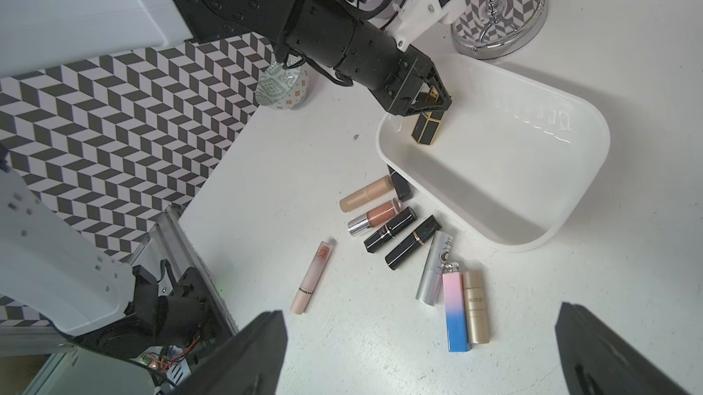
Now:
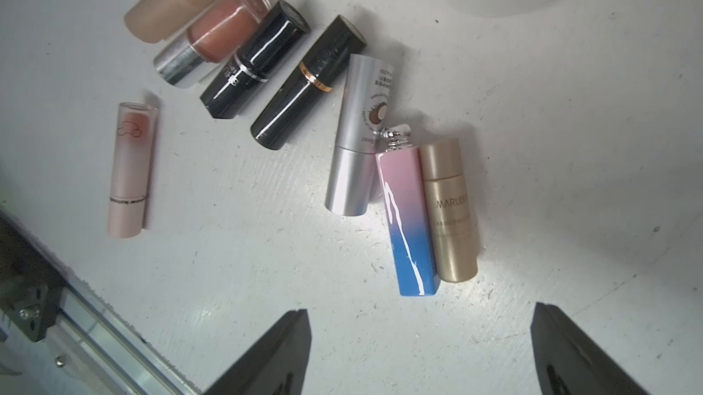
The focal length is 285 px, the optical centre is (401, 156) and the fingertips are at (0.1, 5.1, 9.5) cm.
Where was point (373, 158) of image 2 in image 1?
[441, 276]
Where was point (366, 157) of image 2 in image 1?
[438, 275]
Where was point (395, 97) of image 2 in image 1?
[452, 249]
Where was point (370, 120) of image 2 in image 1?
[441, 258]
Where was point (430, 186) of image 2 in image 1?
[466, 291]
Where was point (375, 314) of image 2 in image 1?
[432, 376]
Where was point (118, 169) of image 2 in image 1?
[309, 272]
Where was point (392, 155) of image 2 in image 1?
[449, 274]
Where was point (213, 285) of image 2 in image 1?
[335, 353]
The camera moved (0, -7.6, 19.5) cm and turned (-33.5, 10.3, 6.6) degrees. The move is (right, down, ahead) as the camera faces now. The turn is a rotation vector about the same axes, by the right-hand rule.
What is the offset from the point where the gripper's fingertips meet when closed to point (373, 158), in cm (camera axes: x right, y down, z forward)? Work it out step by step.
Same point in image 1: (441, 276)
Lens distortion: small, but non-square pixels can throw off triangulation
Depth by eye ~ 14.7 cm
Right of the camera = (x - centre x) * depth / focal length = (373 - 401) * 14.7 / 285 = -1.4 cm
Down from the camera = (y - centre y) * depth / focal length = (158 - 156) * 14.7 / 285 = 0.1 cm
From the fingertips = (right, down, depth) - fingertips = (-1.4, 0.1, 14.7) - (0.1, 5.1, 9.5) = (-1.5, -5.0, 5.2) cm
Between the fingers? no
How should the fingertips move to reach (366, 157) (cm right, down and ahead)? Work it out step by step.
Same point in image 1: (438, 275)
Lens distortion: small, but non-square pixels can throw off triangulation
Depth by eye ~ 14.5 cm
Right of the camera = (x - centre x) * depth / focal length = (366 - 401) * 14.5 / 285 = -1.8 cm
Down from the camera = (y - centre y) * depth / focal length = (157 - 156) * 14.5 / 285 = 0.1 cm
From the fingertips = (right, down, depth) - fingertips = (-1.8, 0.1, 14.5) - (0.1, 5.1, 9.5) = (-1.9, -5.0, 5.0) cm
Between the fingers? no
